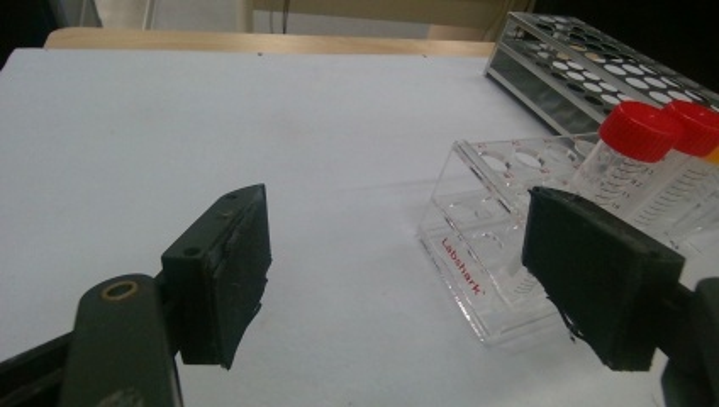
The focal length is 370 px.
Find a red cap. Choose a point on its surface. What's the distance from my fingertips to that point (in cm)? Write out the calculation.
Where the fingertips would meet: at (392, 210), depth ≈ 11.2 cm
Red cap: at (640, 131), depth ≈ 11.4 cm
Forward = object depth - fingertip depth = 11.4 - 11.2 = 0.2 cm
Right of the fingertips ≈ 7.8 cm
Down from the fingertips ≈ -2.4 cm
Distance = √(forward² + right² + down²) = √(0.2² + 7.8² + (-2.4)²) = 8.2 cm
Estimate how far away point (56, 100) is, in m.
0.267
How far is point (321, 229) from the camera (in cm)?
22.6
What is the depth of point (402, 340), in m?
0.185
